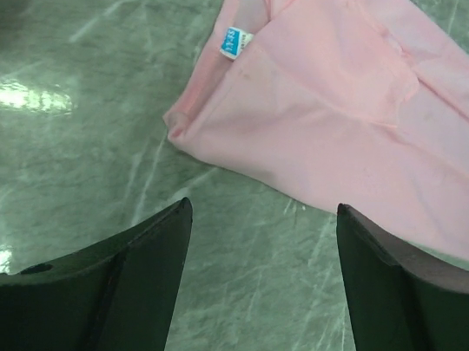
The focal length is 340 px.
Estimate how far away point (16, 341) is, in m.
0.056
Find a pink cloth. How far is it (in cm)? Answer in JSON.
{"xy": [352, 104], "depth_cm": 35.2}
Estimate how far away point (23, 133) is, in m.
0.211
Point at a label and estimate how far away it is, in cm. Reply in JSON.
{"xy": [238, 39], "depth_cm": 27.2}
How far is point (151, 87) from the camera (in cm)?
24.9
